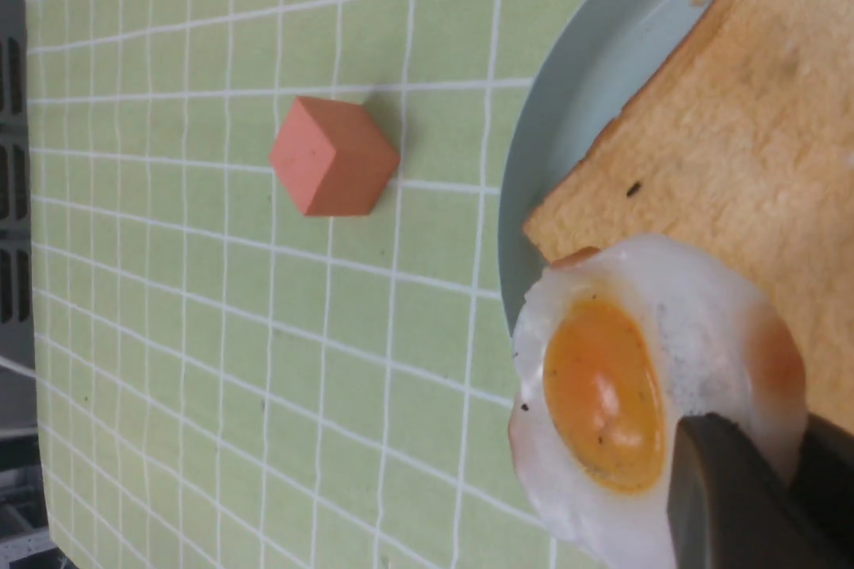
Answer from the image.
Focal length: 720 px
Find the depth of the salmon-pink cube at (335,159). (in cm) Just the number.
29.1
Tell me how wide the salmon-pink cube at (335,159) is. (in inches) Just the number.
2.0
